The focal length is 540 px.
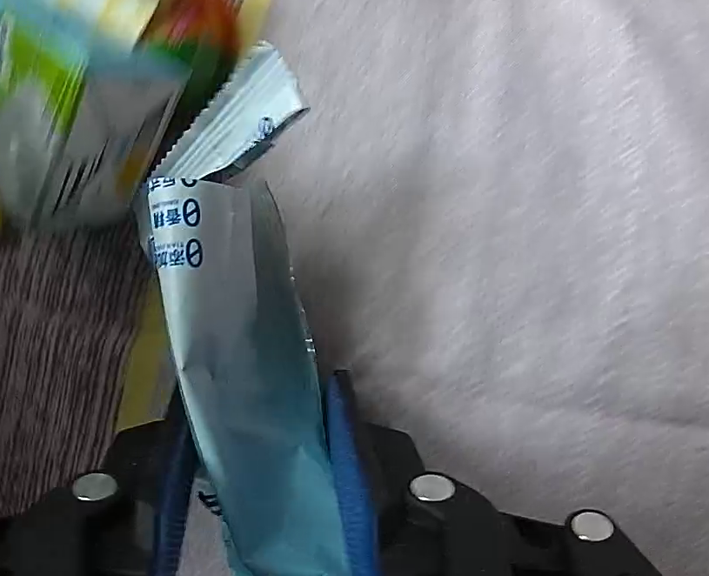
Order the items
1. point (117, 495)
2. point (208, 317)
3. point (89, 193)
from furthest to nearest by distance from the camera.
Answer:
point (89, 193), point (208, 317), point (117, 495)

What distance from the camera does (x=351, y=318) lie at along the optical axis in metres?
0.145

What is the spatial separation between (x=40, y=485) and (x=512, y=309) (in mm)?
154

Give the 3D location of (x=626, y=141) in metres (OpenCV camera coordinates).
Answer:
(0.087, -0.043, 0.147)

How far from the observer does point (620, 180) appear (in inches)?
5.74

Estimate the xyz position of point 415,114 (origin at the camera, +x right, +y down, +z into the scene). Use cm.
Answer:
(1.9, -5.1, 15.4)

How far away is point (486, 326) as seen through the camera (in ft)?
0.468

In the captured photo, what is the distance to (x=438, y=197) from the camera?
149 mm

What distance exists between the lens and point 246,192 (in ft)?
0.322

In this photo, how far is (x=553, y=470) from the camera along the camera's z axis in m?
0.136

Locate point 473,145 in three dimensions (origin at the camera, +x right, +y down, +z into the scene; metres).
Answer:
(0.036, -0.041, 0.151)

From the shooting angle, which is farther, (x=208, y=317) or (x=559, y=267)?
(x=559, y=267)

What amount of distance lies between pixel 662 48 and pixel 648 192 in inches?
2.24

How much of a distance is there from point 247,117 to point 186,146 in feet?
0.060

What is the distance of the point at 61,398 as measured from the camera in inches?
5.77

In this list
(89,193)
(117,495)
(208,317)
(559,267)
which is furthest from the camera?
(559,267)

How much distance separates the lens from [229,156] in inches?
3.88

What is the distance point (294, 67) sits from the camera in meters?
0.159

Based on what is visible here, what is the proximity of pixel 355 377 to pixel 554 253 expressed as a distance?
65 millimetres

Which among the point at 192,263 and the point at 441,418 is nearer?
the point at 192,263

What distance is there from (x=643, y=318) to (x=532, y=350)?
0.119 feet

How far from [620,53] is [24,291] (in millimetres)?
215

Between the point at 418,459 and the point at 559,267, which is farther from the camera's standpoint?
the point at 559,267
